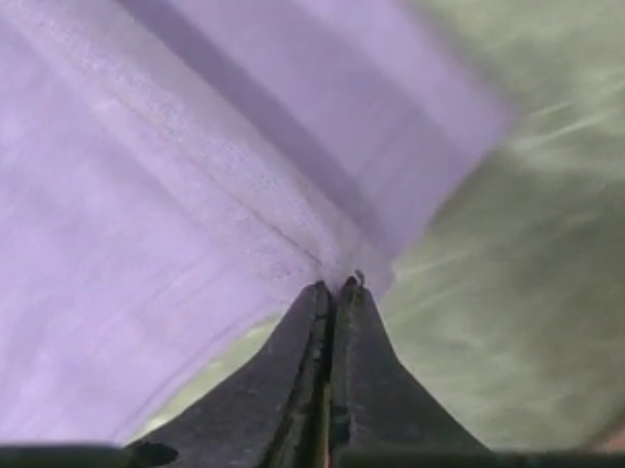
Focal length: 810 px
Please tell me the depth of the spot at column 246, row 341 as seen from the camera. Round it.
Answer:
I'd estimate 22 centimetres.
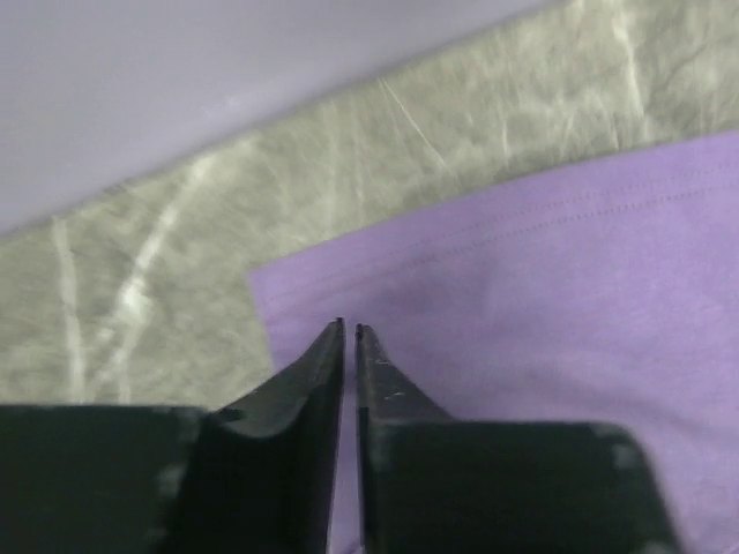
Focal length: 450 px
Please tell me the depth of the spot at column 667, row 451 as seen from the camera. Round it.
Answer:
I'd estimate 15 centimetres.
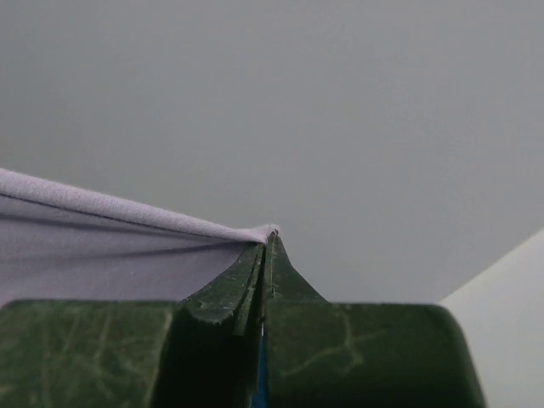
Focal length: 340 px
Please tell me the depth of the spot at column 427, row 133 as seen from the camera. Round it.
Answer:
I'd estimate 32 centimetres.
